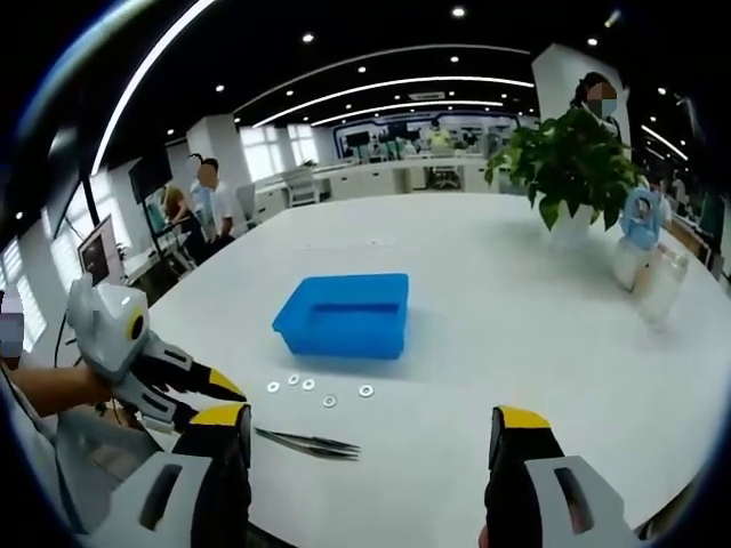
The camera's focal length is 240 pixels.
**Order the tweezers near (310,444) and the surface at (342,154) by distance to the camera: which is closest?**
The tweezers near (310,444)

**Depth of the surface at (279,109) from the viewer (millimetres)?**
3520 mm

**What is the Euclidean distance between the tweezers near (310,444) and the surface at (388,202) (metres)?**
0.903 m

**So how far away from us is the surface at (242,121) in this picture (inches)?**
135.2 in

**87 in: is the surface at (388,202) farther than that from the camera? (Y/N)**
N

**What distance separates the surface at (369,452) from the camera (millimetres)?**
193 mm

